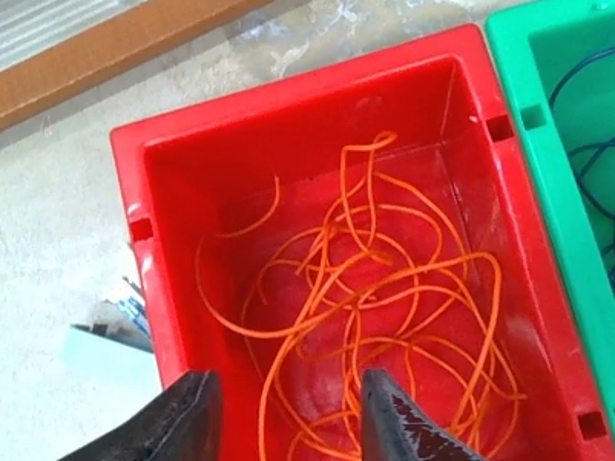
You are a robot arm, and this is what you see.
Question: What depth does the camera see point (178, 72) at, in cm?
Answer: 29.9 centimetres

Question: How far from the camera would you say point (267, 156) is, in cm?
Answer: 23.3 centimetres

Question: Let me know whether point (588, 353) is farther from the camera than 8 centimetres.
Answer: yes

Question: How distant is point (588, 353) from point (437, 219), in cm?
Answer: 9.4 centimetres

